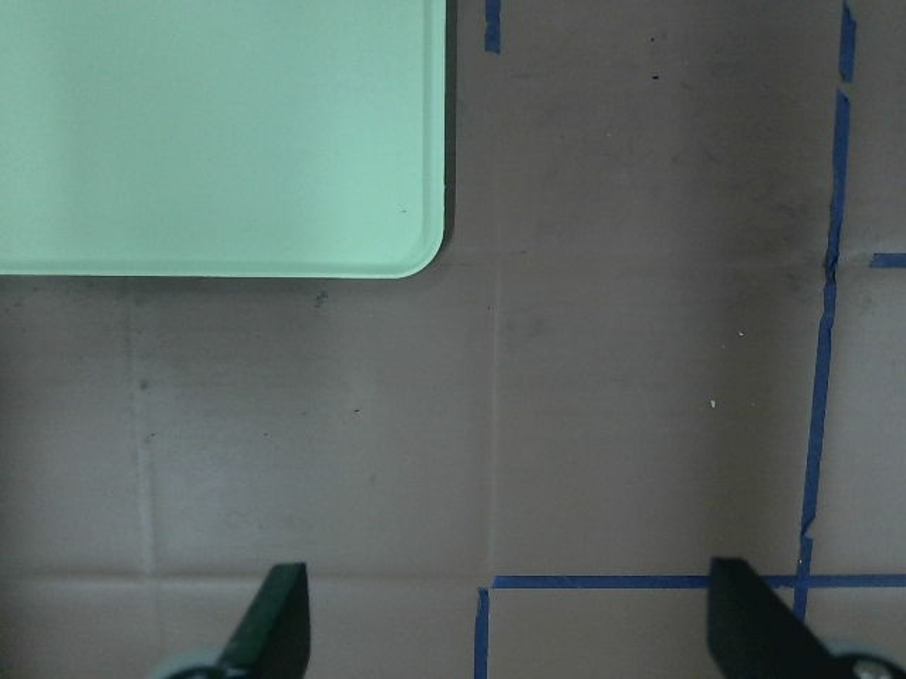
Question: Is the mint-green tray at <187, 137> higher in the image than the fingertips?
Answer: Yes.

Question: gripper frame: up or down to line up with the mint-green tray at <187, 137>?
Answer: Up.

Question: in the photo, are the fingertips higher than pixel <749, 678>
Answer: Yes.

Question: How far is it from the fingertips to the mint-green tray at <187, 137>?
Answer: 15 in.

